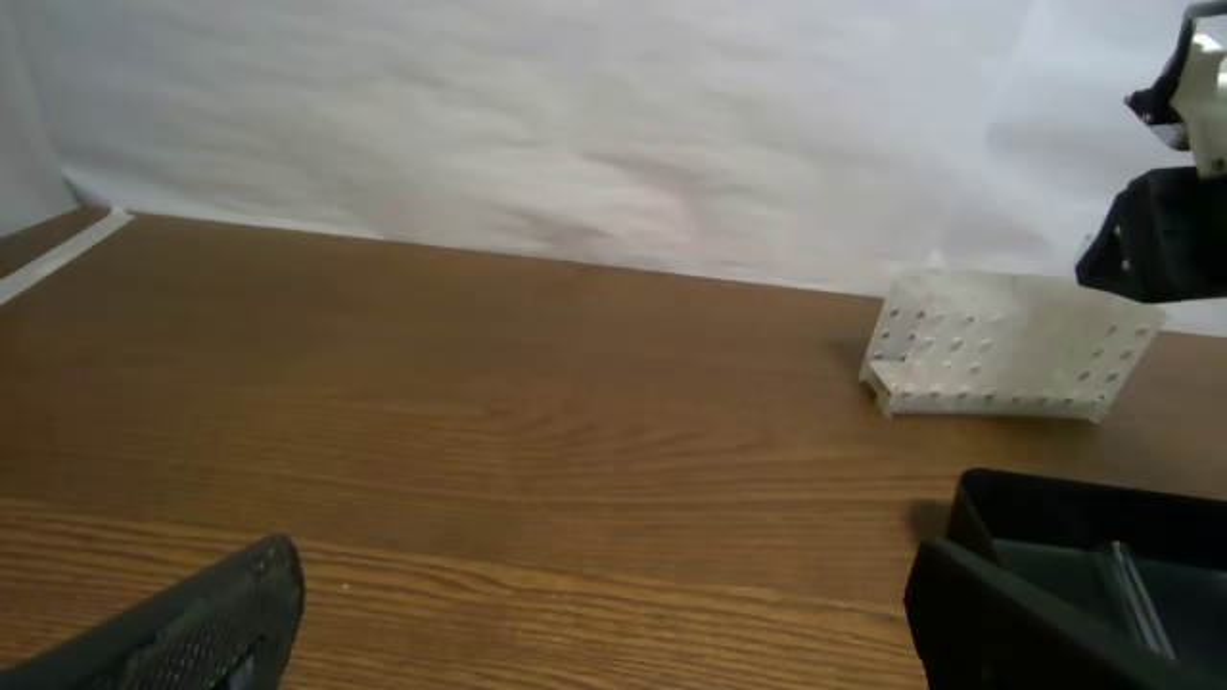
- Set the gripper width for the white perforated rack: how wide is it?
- Just about 10.4 centimetres.
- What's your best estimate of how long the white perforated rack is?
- Roughly 19.0 centimetres.
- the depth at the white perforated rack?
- About 43.6 centimetres.
